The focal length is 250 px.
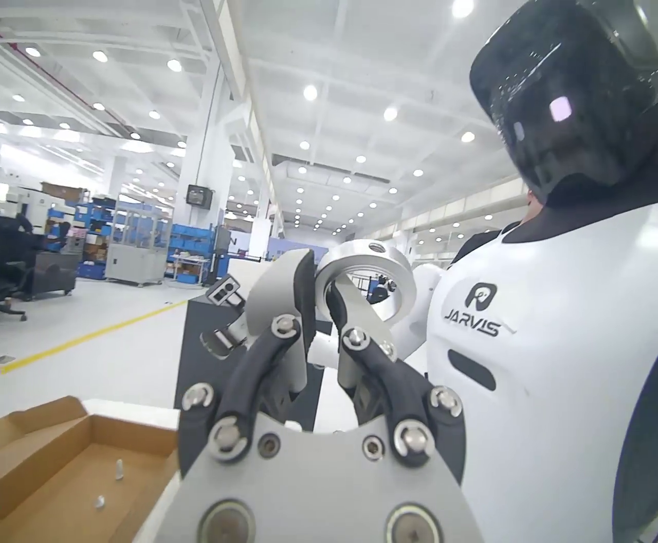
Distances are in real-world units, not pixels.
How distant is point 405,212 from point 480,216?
2157mm

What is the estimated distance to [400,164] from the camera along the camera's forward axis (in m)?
6.407

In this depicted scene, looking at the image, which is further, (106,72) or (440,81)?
(106,72)

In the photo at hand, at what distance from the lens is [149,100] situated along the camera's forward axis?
5.407 meters

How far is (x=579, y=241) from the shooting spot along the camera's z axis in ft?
0.675

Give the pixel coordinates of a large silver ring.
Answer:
(360,254)

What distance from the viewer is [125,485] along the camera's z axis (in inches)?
16.23

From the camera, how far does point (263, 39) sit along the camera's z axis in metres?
3.882

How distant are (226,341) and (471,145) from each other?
6592mm

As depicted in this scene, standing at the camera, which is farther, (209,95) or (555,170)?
(209,95)

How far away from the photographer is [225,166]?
19.699ft

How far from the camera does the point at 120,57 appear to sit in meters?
4.523

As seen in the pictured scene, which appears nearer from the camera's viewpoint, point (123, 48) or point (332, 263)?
point (332, 263)

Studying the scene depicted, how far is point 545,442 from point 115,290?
233.46 inches

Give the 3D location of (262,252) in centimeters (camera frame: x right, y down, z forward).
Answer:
(-179.6, -68.2, 764.5)

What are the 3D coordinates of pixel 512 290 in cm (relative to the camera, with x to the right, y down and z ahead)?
(17.5, 1.4, 21.8)

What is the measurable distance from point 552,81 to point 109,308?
470.6 cm

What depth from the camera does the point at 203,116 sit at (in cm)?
522.7
